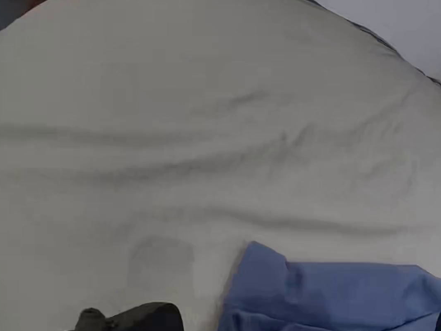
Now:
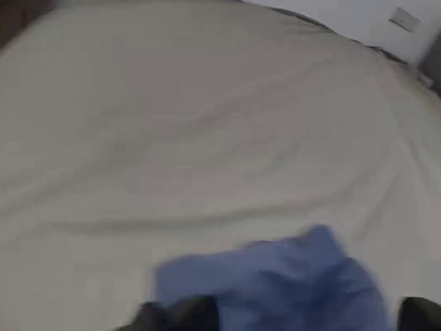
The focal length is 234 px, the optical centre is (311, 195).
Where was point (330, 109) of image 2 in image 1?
[426, 143]
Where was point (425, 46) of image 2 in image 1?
out of view
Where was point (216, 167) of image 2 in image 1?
[374, 182]
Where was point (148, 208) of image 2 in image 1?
[334, 210]
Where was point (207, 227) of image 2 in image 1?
[381, 235]
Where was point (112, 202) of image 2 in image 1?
[297, 197]
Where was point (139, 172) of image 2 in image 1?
[314, 171]
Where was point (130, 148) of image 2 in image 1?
[296, 142]
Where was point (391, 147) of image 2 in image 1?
out of view
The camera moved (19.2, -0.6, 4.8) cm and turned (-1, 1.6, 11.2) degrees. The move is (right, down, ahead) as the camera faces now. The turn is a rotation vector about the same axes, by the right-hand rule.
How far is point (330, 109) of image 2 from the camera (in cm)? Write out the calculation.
Match in image 1: (426, 143)
Lens distortion: too large to triangulate
Depth ≈ 47.6 cm
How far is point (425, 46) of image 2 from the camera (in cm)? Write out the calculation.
Match in image 1: out of view, so can't triangulate
Depth ≈ 118.0 cm
